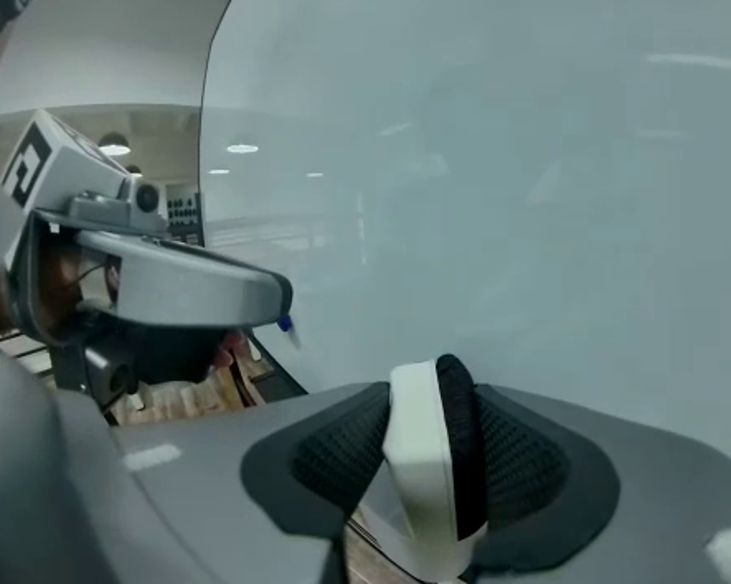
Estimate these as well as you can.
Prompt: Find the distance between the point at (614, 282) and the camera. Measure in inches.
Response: 2.5 in.

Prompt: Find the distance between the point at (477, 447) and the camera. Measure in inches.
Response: 3.4 in.

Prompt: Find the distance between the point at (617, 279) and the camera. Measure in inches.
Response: 2.4 in.

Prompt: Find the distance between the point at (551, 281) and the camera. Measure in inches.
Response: 3.2 in.

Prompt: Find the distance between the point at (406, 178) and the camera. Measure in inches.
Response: 5.1 in.

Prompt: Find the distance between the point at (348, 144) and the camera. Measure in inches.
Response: 6.4 in.

